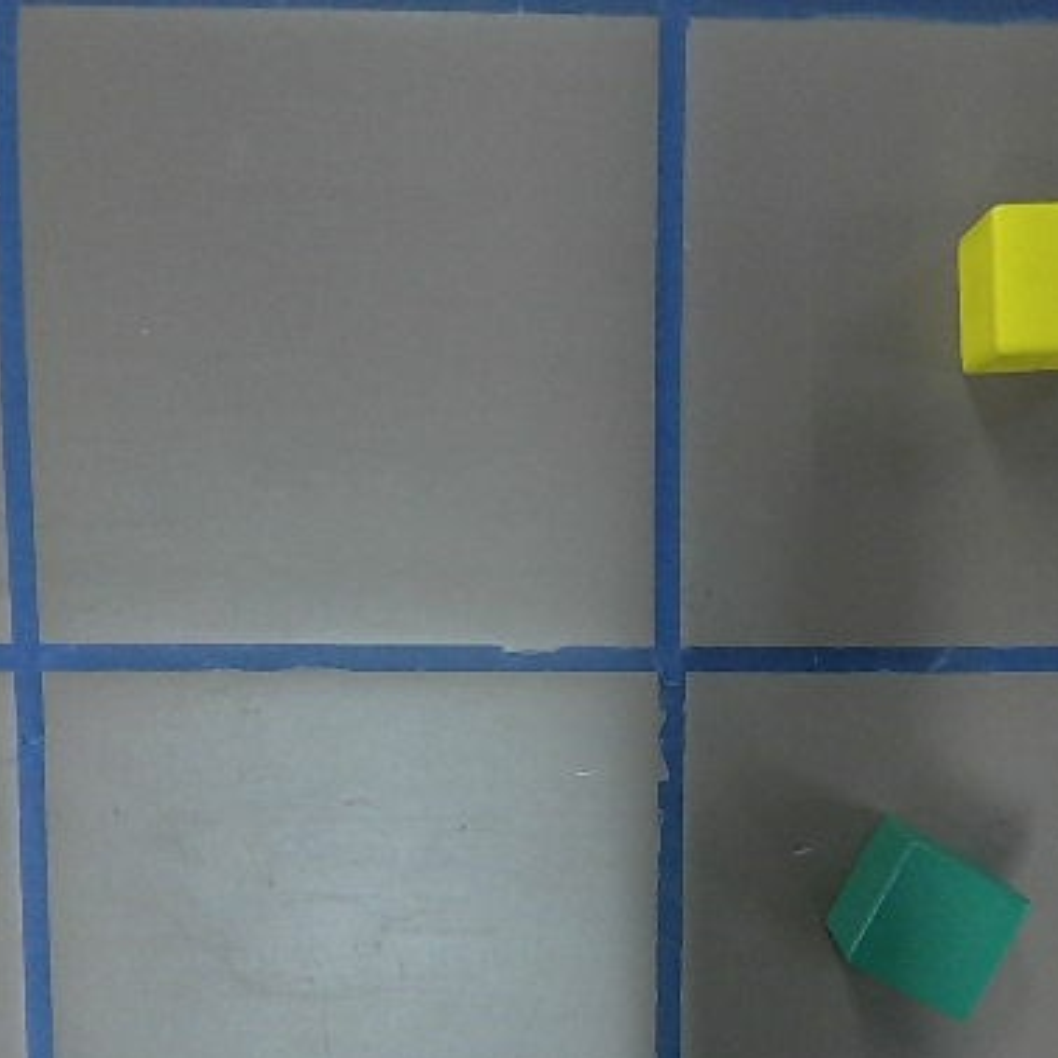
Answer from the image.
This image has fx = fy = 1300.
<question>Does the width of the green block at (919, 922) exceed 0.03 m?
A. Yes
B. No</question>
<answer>A</answer>
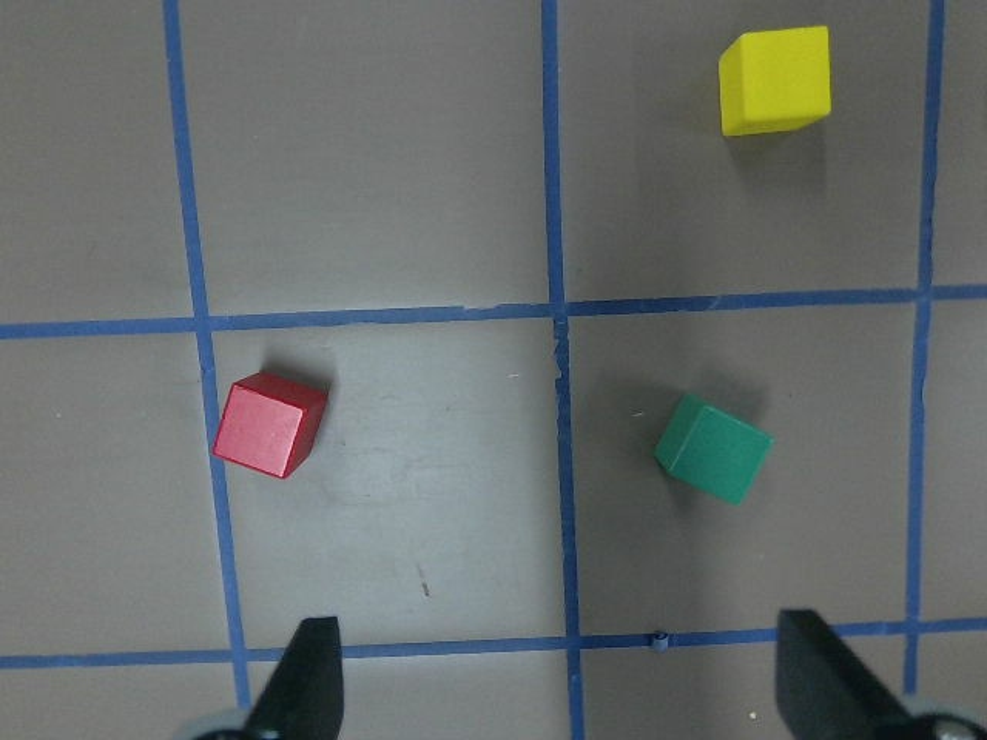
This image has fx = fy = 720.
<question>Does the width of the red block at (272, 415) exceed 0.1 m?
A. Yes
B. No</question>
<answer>B</answer>
